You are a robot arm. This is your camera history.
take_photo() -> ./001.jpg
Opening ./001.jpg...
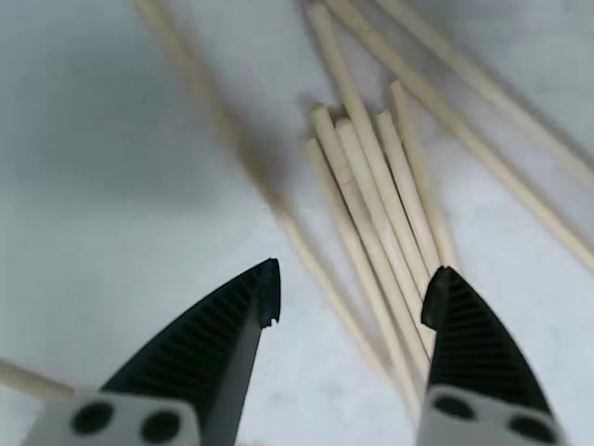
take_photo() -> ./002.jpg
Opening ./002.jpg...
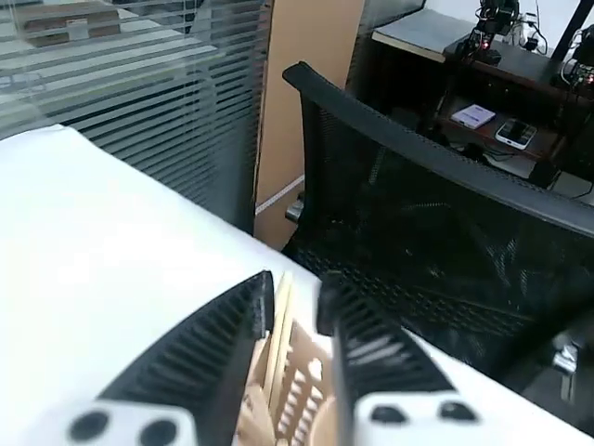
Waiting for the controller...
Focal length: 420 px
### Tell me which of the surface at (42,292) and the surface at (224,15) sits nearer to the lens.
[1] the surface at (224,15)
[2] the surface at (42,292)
2

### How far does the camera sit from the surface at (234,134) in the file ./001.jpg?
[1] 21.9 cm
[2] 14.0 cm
2

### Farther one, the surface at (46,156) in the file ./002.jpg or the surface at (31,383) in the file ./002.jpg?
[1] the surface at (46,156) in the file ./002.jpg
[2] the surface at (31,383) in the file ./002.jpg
1

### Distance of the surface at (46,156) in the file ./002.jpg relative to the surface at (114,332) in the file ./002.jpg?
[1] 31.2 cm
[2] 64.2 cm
1

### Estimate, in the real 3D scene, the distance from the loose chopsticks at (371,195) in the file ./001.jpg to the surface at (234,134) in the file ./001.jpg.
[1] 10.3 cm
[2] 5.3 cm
2

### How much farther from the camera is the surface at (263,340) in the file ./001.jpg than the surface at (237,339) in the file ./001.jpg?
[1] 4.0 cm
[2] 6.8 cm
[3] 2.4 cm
2

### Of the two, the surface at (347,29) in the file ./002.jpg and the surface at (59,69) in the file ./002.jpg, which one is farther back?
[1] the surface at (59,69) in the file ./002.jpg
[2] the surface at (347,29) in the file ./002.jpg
2

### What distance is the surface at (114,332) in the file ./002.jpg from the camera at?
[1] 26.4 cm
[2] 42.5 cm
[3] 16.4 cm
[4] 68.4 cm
2

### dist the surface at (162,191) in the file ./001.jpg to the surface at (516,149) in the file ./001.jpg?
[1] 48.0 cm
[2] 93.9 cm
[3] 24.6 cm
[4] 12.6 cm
4

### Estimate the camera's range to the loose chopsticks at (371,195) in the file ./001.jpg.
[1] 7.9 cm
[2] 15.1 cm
2

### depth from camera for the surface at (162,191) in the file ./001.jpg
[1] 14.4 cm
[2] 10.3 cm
1

